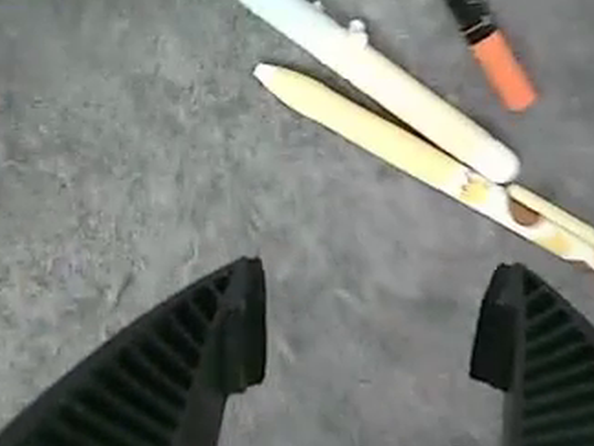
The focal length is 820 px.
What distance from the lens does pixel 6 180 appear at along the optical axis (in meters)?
0.255

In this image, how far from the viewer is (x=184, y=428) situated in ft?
0.336

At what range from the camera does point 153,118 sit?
254 mm

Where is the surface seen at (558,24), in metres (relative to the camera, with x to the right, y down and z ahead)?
(0.083, -0.063, 0.254)

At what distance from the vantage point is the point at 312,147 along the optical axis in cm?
25.8

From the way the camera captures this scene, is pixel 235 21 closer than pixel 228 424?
Yes

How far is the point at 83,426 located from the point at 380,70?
0.560 feet

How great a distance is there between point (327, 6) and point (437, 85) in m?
0.043

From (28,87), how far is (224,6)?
63 mm

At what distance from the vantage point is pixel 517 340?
11.3 cm

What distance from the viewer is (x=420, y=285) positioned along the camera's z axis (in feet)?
0.884

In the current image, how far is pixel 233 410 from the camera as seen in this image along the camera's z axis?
276mm

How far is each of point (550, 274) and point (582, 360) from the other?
0.170 meters

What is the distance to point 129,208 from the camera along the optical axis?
25.9cm

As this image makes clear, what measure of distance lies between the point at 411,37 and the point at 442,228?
0.203ft

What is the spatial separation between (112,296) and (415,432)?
0.357ft

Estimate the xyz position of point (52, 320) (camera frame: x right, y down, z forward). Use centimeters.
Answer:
(-7.6, 3.0, 26.6)

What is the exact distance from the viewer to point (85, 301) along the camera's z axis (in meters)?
0.265

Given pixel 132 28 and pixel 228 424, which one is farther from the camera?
pixel 228 424

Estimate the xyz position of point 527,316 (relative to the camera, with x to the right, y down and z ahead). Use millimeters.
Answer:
(33, 13, 118)
